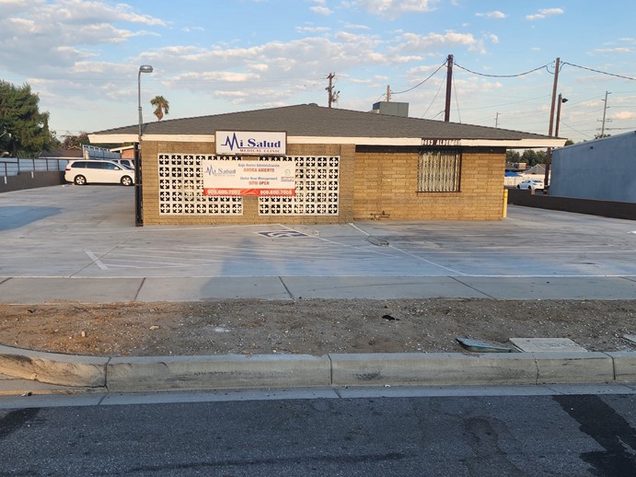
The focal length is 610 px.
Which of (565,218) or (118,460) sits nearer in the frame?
(118,460)

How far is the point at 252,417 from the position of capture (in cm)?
472

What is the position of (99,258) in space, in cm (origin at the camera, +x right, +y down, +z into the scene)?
(-415, 38, 1145)

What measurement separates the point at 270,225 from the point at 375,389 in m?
13.2

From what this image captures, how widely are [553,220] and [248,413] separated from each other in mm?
20448

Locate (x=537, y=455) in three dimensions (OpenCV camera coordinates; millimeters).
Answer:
(1522, 1508, 4211)

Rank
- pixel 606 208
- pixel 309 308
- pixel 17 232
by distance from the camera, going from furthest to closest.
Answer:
pixel 606 208, pixel 17 232, pixel 309 308

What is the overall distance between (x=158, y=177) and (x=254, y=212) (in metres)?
3.02

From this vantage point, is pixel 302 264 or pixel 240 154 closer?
pixel 302 264

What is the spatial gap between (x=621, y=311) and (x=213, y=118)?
1479 centimetres

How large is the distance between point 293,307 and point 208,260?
4230mm

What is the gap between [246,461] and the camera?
3986 mm

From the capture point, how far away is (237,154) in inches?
712

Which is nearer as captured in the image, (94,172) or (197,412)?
(197,412)

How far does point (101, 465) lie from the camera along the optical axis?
3.86 metres

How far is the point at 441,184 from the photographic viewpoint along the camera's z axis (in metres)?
21.1

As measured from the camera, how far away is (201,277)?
31.4ft

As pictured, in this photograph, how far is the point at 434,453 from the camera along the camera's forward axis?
4181 millimetres

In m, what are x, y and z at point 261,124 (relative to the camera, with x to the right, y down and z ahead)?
(-1.77, -3.56, 19.20)

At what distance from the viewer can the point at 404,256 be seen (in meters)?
12.4

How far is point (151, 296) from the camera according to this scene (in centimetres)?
817

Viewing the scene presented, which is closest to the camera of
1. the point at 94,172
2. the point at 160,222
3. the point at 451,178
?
the point at 160,222

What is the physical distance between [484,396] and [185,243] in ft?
31.5
